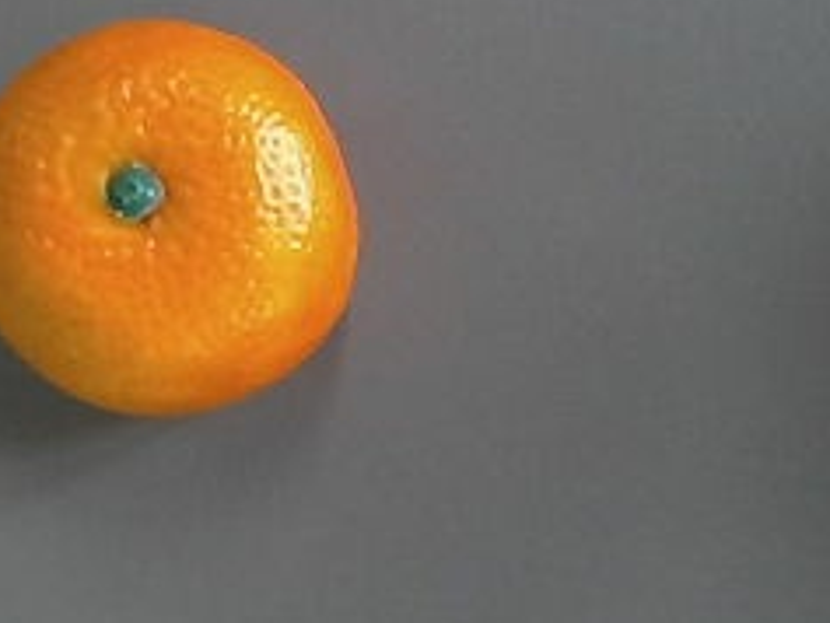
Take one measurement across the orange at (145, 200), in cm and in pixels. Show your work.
Real size ≈ 6.8 cm
Opposite edges: (66, 42), (243, 396)
Size in pixels = √((243 - 66)² + (396 - 42)²) = 396 px
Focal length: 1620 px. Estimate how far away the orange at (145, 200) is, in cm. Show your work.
Depth = focal length · real size / size in pixels = 1620 · 6.8 / 396 = 27.8 cm
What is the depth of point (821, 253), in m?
0.312
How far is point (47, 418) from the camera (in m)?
0.318
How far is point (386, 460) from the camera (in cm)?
31.1
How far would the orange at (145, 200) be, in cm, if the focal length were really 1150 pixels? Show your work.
Depth = focal length · real size / size in pixels = 1150 · 6.8 / 396 = 19.7 cm
